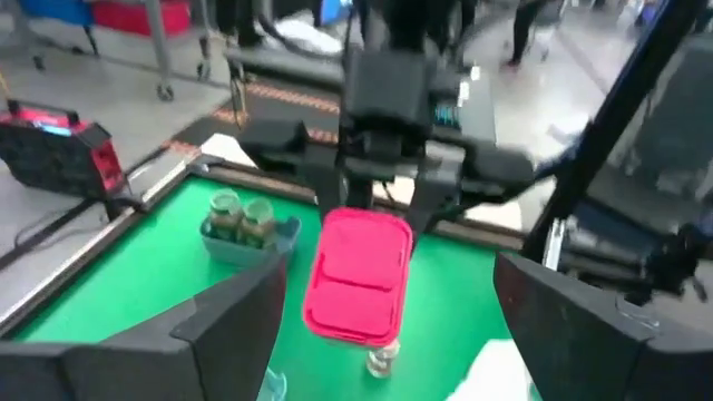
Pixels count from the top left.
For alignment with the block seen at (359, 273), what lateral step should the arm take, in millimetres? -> Looks like 11 millimetres to the left.
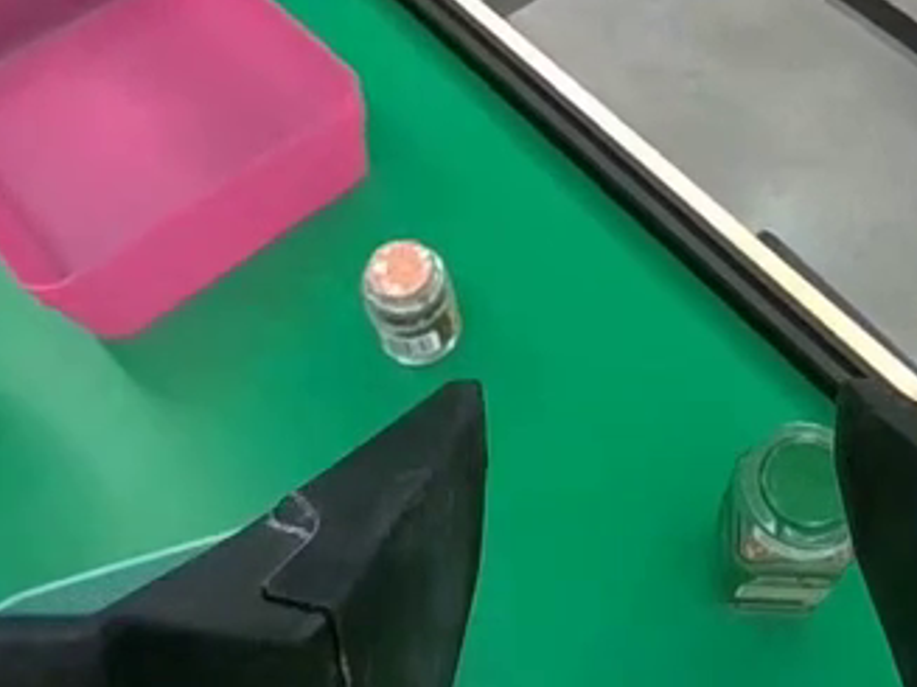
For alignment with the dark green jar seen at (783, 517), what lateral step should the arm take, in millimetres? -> Looks like 54 millimetres to the right.
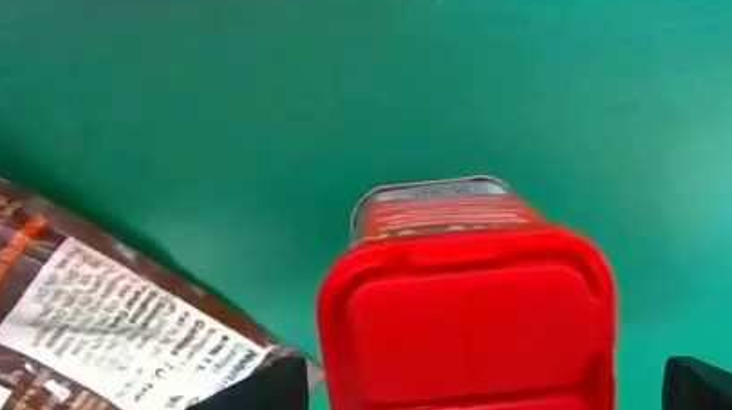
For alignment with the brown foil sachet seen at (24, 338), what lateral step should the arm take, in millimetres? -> Looks like 123 millimetres to the left.
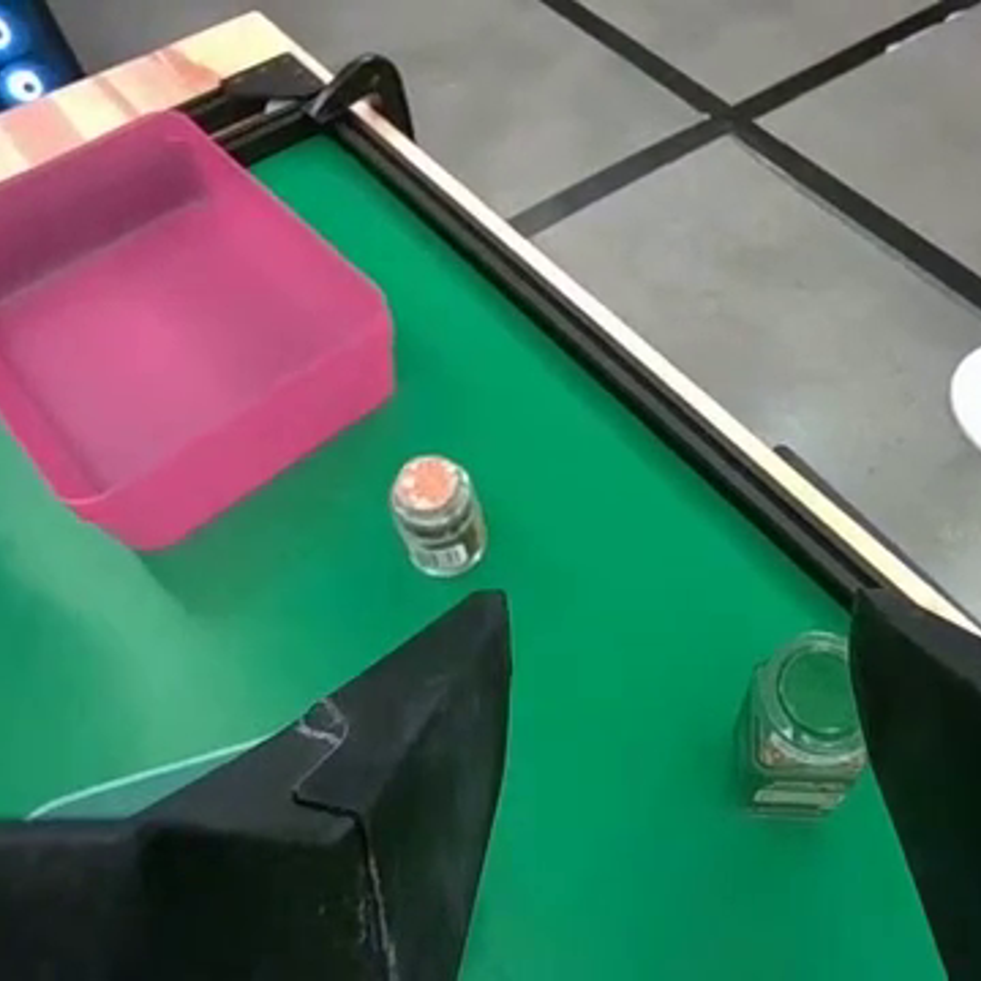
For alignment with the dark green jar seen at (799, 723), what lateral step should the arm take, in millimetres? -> Looks like 54 millimetres to the right.
